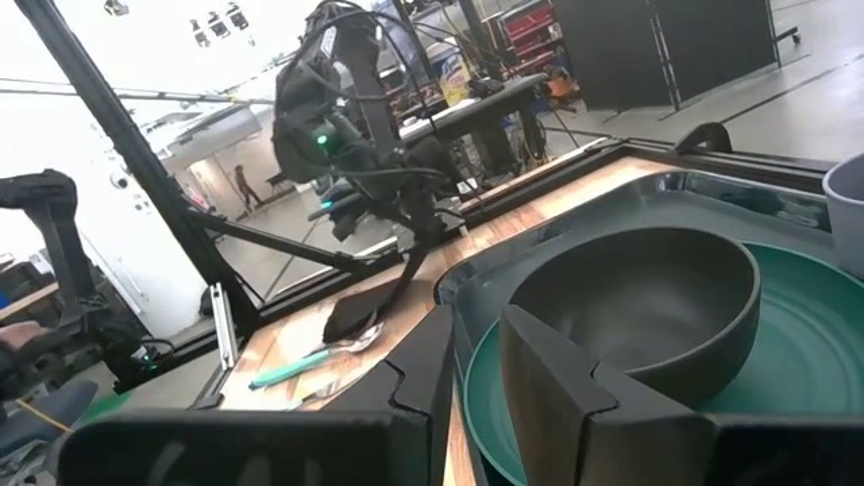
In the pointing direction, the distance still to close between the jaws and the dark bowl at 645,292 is 19.6 cm.
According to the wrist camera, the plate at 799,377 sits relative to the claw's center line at 10.3 cm down.
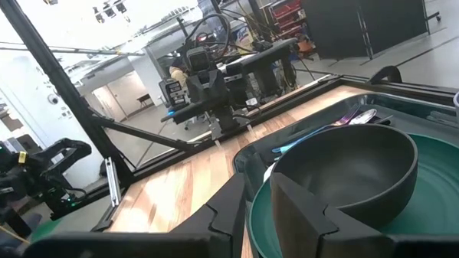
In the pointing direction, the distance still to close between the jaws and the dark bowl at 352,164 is 19.6 cm.
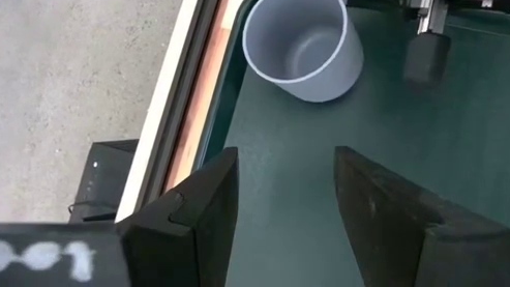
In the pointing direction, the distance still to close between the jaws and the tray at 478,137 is 19.2 cm.
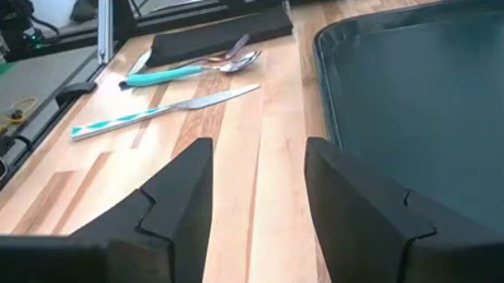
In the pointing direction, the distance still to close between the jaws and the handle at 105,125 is 33.8 cm.
